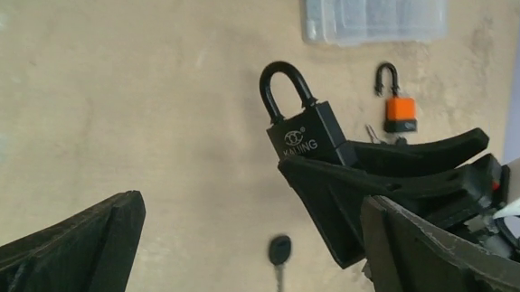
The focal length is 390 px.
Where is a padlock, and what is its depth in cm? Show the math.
Location: (307, 136)
Opposite edges: (268, 64), (319, 159)
Size in the image = sqrt((319 - 268)**2 + (159 - 64)**2) = 108 px
True size ~ 7.6 cm
Distance = focal length * true size / size in the image = 390 * 7.6 / 108 = 27.4 cm
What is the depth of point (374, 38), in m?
0.38
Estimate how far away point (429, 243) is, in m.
0.09
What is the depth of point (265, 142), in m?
0.36
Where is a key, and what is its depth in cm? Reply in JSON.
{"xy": [280, 246], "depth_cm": 37.9}
